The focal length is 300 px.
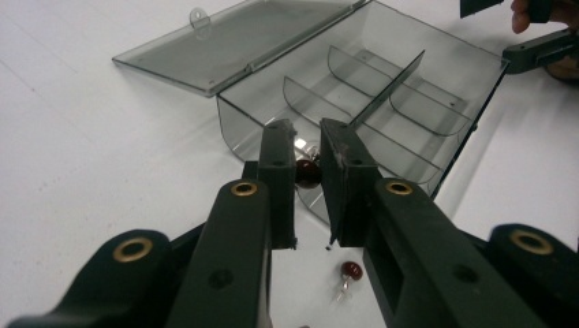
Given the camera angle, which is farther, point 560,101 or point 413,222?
point 560,101

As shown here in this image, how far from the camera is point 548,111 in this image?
0.881 feet

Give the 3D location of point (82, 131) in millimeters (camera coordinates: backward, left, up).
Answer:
(-192, 135, 21)

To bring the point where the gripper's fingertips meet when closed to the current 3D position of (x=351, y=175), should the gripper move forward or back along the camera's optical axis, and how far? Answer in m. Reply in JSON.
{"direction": "back", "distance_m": 0.030}

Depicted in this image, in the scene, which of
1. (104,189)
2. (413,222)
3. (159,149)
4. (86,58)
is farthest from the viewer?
(86,58)

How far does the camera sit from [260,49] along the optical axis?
272mm

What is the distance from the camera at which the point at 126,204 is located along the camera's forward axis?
6.53 inches

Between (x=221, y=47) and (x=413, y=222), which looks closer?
(x=413, y=222)

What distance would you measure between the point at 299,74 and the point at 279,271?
5.80 inches

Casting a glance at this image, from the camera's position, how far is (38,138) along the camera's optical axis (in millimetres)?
185

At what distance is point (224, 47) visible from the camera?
0.27 metres

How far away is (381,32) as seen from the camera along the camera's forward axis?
26.6cm

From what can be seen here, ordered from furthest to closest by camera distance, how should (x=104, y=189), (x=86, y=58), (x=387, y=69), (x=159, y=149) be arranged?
(x=387, y=69) → (x=86, y=58) → (x=159, y=149) → (x=104, y=189)

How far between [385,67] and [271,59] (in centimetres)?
13.7

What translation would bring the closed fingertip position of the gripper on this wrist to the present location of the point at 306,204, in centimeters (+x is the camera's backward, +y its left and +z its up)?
(-7.0, -0.5, -2.9)

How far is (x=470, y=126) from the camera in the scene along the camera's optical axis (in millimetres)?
178

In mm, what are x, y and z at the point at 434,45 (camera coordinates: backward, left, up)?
(-245, -121, 98)

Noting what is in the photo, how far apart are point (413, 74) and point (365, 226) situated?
0.764 ft

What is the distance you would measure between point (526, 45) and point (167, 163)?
0.902 ft

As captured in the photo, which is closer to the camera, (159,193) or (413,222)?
(413,222)

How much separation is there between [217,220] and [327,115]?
0.18m

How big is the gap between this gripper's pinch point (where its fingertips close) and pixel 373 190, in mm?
38

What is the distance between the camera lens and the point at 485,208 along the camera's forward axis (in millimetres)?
196

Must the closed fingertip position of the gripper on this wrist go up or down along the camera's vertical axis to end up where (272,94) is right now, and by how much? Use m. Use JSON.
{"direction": "up", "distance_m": 0.045}

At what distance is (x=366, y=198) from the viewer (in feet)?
0.26

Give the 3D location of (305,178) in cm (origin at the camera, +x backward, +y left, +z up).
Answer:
(-10.2, -0.5, -0.5)

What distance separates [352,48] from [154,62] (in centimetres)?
17.7
